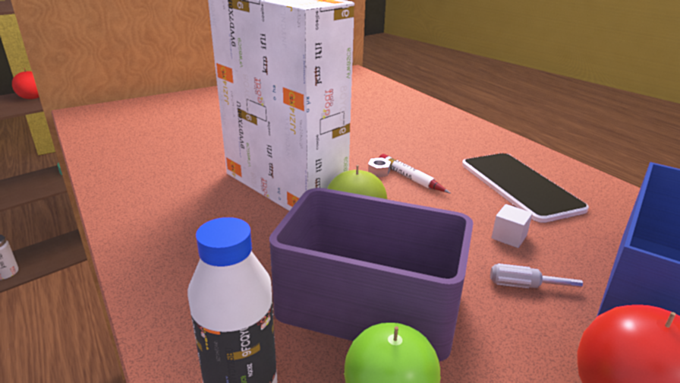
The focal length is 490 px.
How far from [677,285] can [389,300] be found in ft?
0.66

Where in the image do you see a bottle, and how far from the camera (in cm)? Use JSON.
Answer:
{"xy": [231, 307], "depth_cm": 27.4}

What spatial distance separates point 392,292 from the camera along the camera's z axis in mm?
342

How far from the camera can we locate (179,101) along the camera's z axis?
33.17 inches

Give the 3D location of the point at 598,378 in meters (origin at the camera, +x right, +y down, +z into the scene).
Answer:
(0.159, 0.115, 0.300)

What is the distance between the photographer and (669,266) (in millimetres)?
336

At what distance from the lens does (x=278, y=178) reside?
1.748 ft

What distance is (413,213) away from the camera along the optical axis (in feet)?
1.35

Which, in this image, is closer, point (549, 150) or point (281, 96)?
point (281, 96)

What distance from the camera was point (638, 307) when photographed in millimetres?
316

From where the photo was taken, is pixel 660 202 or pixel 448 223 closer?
pixel 448 223

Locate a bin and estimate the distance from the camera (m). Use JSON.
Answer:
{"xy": [366, 286], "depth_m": 0.347}

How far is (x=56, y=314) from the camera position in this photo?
1.28 m

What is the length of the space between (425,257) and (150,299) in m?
0.24

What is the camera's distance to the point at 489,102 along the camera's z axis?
282.0cm

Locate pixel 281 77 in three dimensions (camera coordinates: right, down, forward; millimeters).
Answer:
(-56, -109, 468)

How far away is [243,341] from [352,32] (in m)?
0.31

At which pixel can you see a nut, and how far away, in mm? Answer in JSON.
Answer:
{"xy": [379, 167], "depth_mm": 607}

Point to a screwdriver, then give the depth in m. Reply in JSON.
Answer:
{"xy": [526, 277], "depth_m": 0.426}

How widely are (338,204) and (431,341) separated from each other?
142 mm

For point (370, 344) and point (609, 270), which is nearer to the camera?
point (370, 344)
